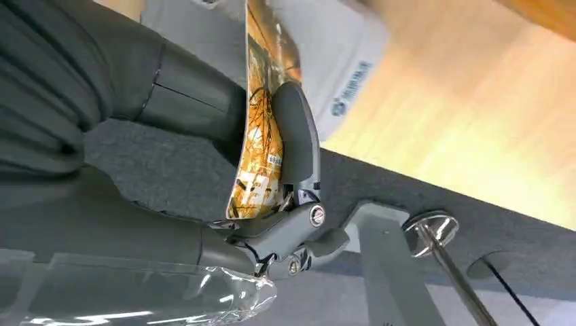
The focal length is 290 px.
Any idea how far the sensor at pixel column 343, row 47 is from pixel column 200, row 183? 111.1 cm.
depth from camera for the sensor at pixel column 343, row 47 16.4 cm.
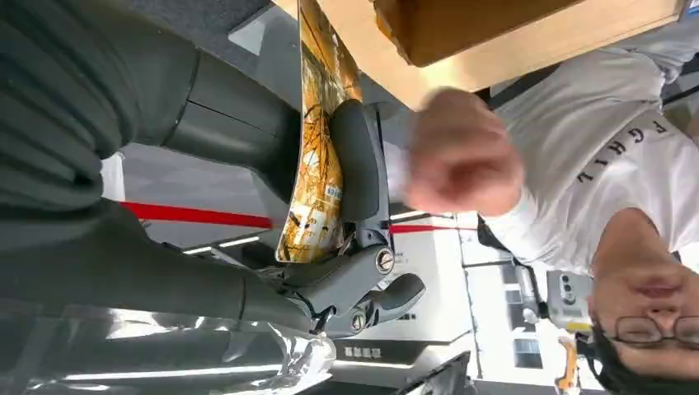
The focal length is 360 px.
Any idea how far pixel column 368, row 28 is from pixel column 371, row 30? 0.6 cm.
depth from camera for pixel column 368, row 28 44.3 cm.
